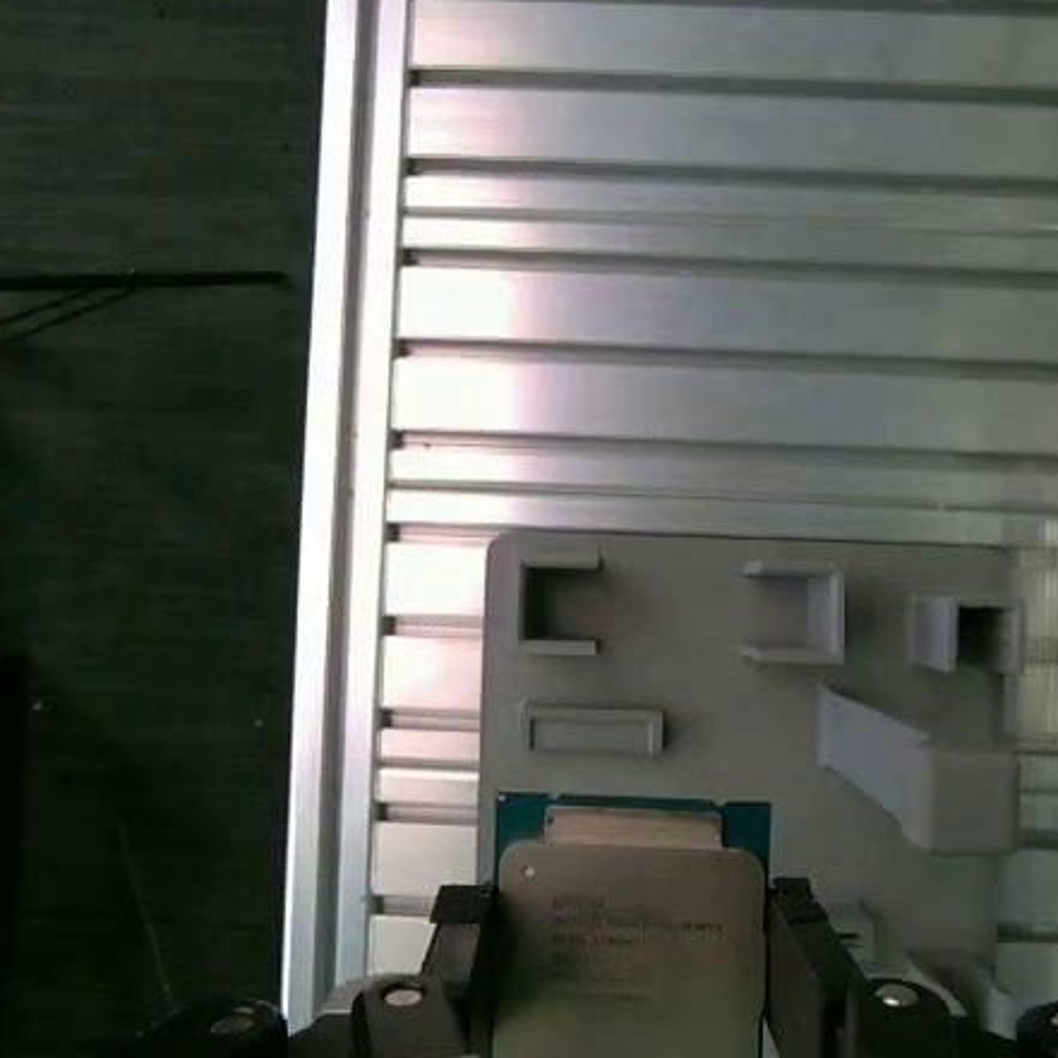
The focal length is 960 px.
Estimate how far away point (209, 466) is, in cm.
126.5
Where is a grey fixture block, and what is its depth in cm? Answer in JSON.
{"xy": [951, 629], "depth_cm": 35.7}
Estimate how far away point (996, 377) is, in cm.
40.8
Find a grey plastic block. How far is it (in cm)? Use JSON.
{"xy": [557, 730], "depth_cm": 39.0}
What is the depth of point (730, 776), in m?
0.397
